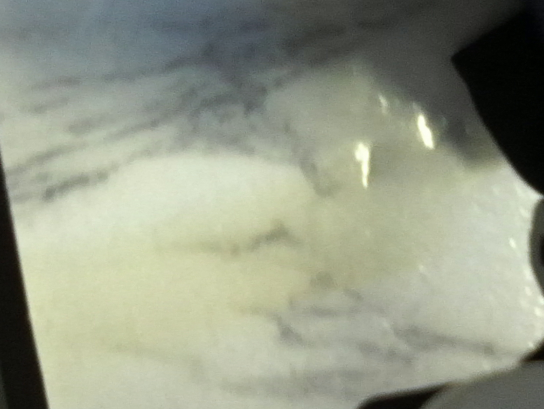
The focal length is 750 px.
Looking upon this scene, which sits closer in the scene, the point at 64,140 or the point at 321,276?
the point at 64,140

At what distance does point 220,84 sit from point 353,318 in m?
0.07

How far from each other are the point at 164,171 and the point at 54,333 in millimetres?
60

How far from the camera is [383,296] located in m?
0.20

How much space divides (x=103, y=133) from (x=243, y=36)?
0.04 m

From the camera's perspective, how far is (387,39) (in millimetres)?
153

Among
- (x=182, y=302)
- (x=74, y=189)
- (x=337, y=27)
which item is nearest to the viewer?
(x=337, y=27)

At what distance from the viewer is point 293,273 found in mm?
189

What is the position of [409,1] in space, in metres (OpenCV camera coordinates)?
(0.027, -0.039, 0.148)

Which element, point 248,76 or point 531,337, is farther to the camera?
point 531,337

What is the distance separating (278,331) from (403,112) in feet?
0.23

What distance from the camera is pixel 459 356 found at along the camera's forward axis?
20.8cm

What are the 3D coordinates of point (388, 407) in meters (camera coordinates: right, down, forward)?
(0.016, 0.027, 0.104)

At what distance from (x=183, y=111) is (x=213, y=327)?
2.51 inches

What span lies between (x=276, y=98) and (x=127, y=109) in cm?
3.1

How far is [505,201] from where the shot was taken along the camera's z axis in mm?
177

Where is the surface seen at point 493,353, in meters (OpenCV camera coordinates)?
(0.061, 0.041, 0.208)

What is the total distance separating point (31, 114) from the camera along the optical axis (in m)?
0.16

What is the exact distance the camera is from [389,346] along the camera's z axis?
206 mm

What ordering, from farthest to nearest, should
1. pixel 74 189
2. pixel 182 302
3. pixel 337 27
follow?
pixel 182 302, pixel 74 189, pixel 337 27

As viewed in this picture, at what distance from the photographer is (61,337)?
20.1cm

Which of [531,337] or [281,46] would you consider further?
[531,337]

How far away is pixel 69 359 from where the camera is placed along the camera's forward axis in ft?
0.68
